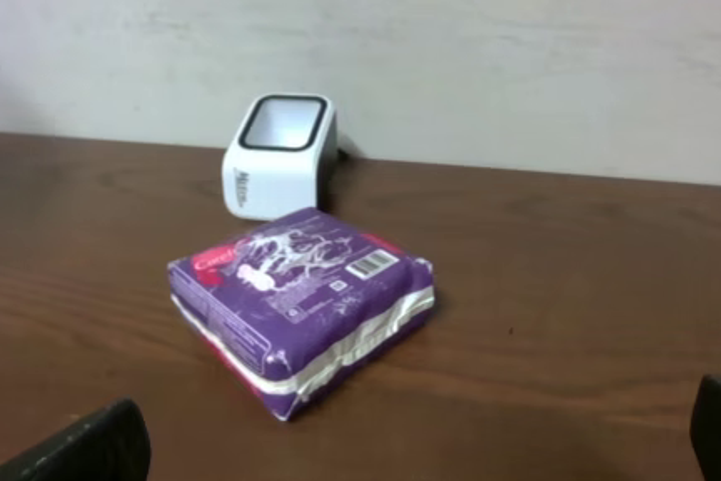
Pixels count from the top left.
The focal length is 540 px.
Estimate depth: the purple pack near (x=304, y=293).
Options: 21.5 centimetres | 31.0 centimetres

31.0 centimetres

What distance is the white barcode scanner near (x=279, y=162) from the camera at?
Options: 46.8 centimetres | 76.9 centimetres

46.8 centimetres

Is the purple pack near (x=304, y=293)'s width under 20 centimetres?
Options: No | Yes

Yes

